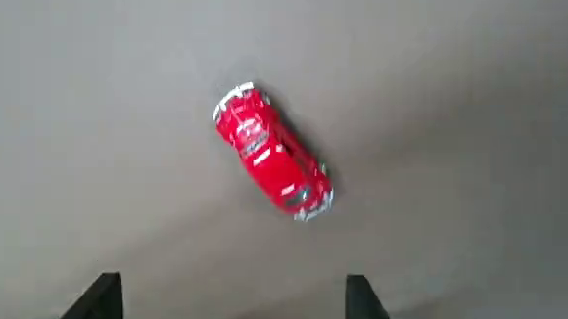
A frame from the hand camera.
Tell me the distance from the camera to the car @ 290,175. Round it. 0.29 metres
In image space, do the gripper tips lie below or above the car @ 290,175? below
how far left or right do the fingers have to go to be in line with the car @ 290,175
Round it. right 0.03 metres
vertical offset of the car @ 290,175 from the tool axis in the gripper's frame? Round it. up 0.02 metres
